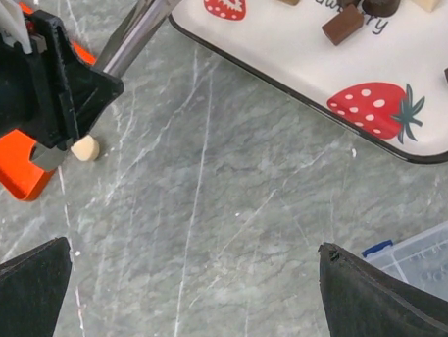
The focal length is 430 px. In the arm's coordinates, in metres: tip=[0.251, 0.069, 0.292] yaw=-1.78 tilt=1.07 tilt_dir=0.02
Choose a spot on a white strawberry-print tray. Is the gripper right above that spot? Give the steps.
White strawberry-print tray: pixel (371, 80)
Going straight down, the gripper lands at: (315, 259)
Error right in the image ≈ 0.060 m
Error up in the image ≈ 0.170 m
Image right, in the arm's axes = (cos(yaw), sin(yaw)) = (cos(-1.78), sin(-1.78)) = (-0.208, -0.978)
Image up, in the arm's axes = (-sin(yaw), cos(yaw)) = (0.978, -0.208)
Move = error right × image right + error up × image up = 0.060 × (-0.208, -0.978) + 0.170 × (0.978, -0.208) = (0.154, -0.094) m
Goal = tip + move = (0.251, 0.069) + (0.154, -0.094) = (0.405, -0.025) m
Length of the move = √(0.154² + (-0.094)²) = 0.180 m
Lined up (within 0.02 m)? 0.180 ≥ 0.02, so no
